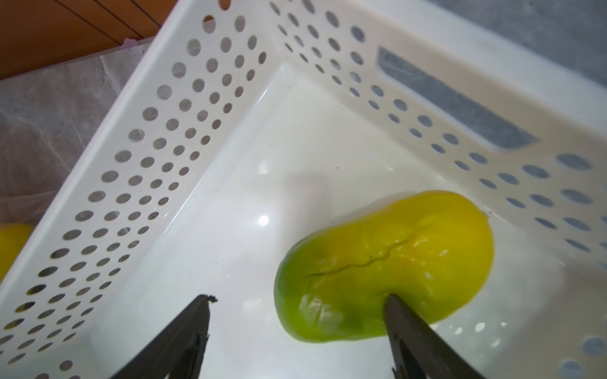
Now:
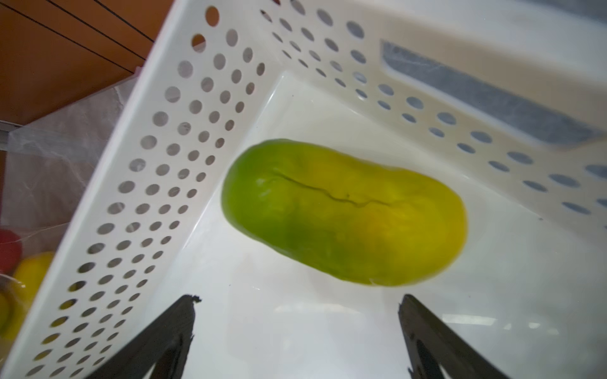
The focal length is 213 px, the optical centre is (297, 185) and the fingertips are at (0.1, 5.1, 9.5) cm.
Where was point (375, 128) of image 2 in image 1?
[362, 125]
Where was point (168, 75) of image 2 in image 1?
[175, 54]
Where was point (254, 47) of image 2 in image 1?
[258, 35]
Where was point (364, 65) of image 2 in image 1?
[360, 67]
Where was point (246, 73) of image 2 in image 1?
[248, 59]
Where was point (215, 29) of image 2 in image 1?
[226, 13]
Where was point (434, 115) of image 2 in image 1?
[415, 117]
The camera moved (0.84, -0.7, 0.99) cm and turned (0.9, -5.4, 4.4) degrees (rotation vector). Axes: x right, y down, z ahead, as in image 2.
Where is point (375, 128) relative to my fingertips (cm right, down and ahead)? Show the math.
In image 1: (362, 125)
Lens distortion: small
Without the rotation = (362, 125) rotated by (-0.9, 5.4, -4.4) degrees = (379, 121)
Shift in y = 121 − 128 = -7 px, too small to triangulate
Estimated depth ≈ 14.2 cm
Right of the camera ≈ 5.2 cm
Down from the camera ≈ -3.6 cm
Offset = (right, down, depth) − fingertips = (5.2, -3.6, 14.2) − (0.1, 5.1, 9.5) = (5.1, -8.7, 4.7) cm
Is that point where the fingertips would close? no
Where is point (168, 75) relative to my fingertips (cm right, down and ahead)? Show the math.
In image 1: (175, 54)
Lens distortion: small
Without the rotation = (175, 54) rotated by (-0.9, 5.4, -4.4) degrees = (192, 73)
Shift in x = 192 − 168 = 24 px
Pixels from centre = 192 − 297 = -105 px
Depth = (focal length × move right − pixels from centre × move ahead) ÷ shift = (213 × 0.84 − (-105) × 0.99) ÷ 24 = (178.92 − (-103.95)) ÷ 24 = 282.87 ÷ 24 = 11.8 cm
Right of the camera ≈ -7.2 cm
Down from the camera ≈ -5.7 cm
Offset = (right, down, depth) − fingertips = (-7.2, -5.7, 11.8) − (0.1, 5.1, 9.5) = (-7.3, -10.8, 2.3) cm
Is that point where the fingertips would close? no
